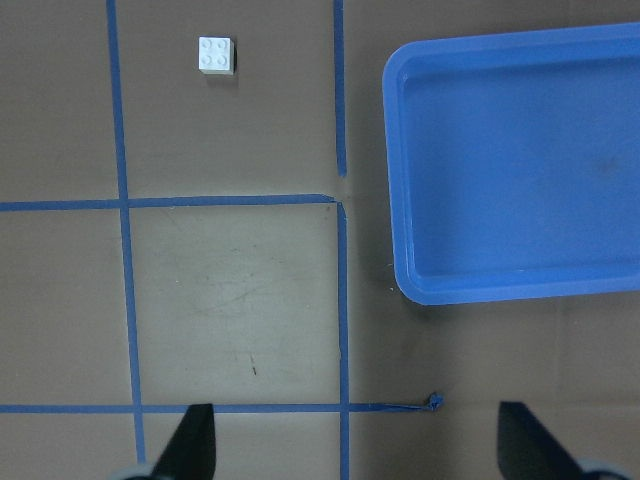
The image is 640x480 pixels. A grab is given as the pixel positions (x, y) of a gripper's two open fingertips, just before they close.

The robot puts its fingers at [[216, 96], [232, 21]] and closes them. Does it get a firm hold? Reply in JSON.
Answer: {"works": true}

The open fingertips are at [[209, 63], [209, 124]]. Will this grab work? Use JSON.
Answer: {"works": false, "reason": "finger_hits_object"}

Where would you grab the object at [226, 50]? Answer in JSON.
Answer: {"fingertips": [[193, 57], [244, 57]]}

